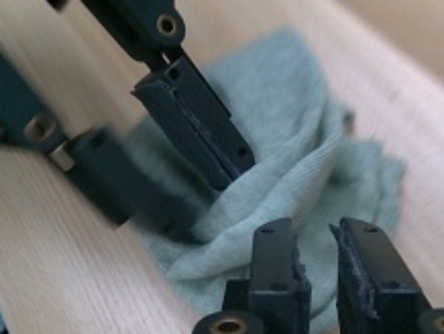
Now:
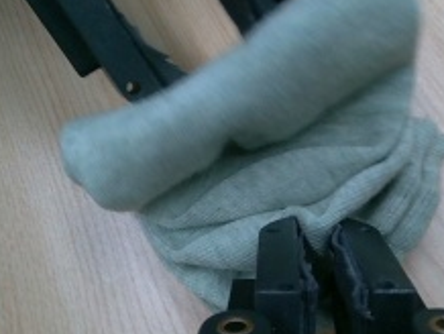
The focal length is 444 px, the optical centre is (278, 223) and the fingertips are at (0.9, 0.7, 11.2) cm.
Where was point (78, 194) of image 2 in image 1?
[86, 258]
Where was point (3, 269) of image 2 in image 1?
[33, 331]
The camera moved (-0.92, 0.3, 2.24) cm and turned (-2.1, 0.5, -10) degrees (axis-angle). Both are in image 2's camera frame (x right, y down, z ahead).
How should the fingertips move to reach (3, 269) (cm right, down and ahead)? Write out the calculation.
In image 1: (33, 331)
Lens distortion: small
With the camera's turn undone = (33, 331) rotated by (2.1, -0.5, 10) degrees = (16, 270)
Disparity in x = 16 - 3 = 13 px
Pixels from centre = 16 - 278 = -262 px
Depth = (focal length · move right - pixels from centre · move ahead) / disparity = (444 · (-0.92) - (-262) · 2.24) / 13 = (-408.48 - (-586.88)) / 13 = 178.4 / 13 = 13.7 cm
Right of the camera = (x - centre x) · depth / focal length = (3 - 278) · 13.7 / 444 = -8.5 cm
Down from the camera = (y - centre y) · depth / focal length = (269 - 223) · 13.7 / 444 = 1.4 cm
Offset = (right, down, depth) - fingertips = (-8.5, 1.4, 13.7) - (0.9, 0.7, 11.2) = (-9.4, 0.7, 2.5) cm
If I closed now, would that point be between the fingertips? no
